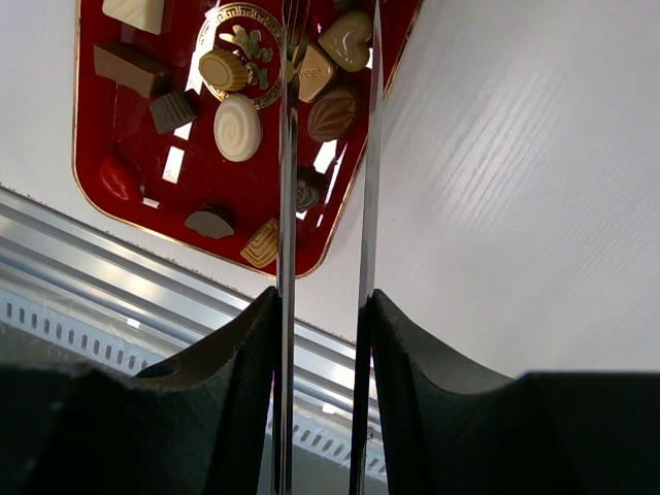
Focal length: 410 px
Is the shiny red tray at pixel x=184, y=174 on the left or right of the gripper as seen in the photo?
left
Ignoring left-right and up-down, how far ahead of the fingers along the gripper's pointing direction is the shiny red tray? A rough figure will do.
12 cm
